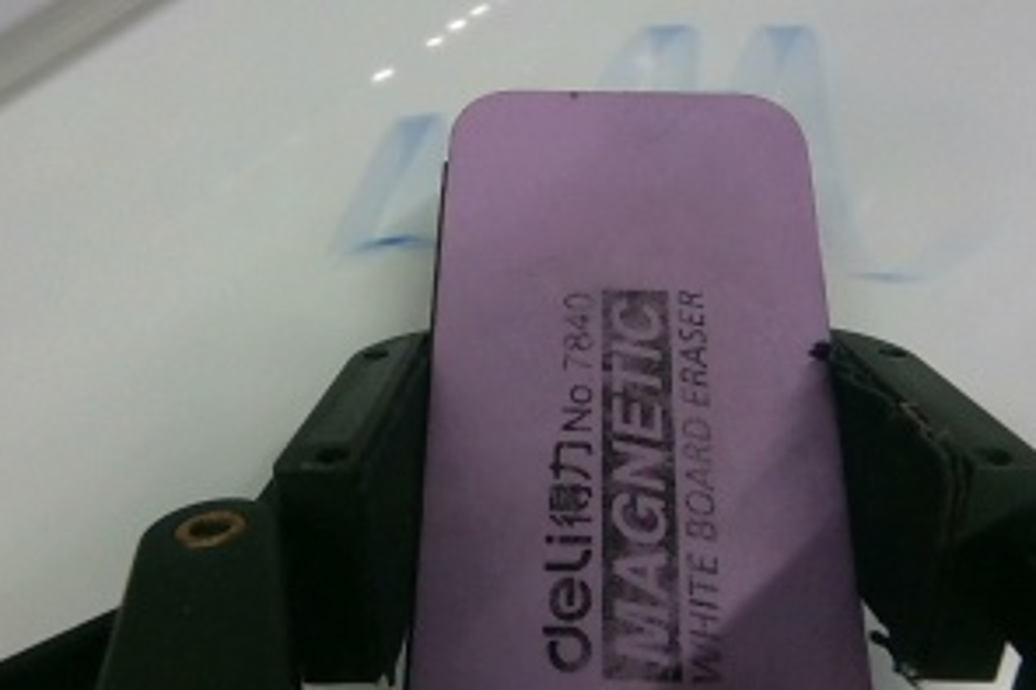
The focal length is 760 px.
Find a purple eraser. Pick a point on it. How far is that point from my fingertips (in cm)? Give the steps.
Where the fingertips would meet: at (617, 415), depth ≈ 11.4 cm
Purple eraser: at (638, 653), depth ≈ 7.5 cm
Ahead = object depth - fingertip depth = 7.5 - 11.4 = -3.9 cm
Right of the fingertips ≈ -0.1 cm
Down from the fingertips ≈ 2.1 cm
Total distance = √(ahead² + right² + down²) = √((-3.9)² + (-0.1)² + 2.1²) = 4.4 cm
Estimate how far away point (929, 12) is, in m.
0.147
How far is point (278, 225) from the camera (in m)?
0.140
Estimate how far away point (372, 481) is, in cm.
6.9
